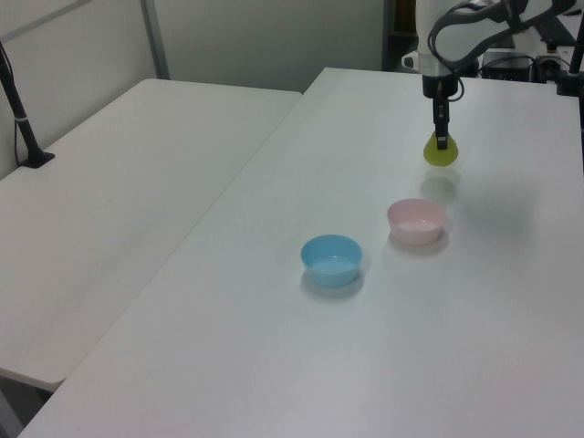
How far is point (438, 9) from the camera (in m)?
1.084
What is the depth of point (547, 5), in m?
0.905
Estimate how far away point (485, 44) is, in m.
0.986
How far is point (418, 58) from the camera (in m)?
1.179
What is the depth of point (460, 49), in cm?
100.4
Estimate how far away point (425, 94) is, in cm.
121.2
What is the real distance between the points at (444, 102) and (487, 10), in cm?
26.4
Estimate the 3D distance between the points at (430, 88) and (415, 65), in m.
0.059
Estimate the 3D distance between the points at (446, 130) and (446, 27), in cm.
26.1
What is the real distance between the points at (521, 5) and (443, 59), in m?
0.161
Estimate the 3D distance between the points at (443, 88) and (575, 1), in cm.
32.7
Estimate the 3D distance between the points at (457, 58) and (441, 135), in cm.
23.4
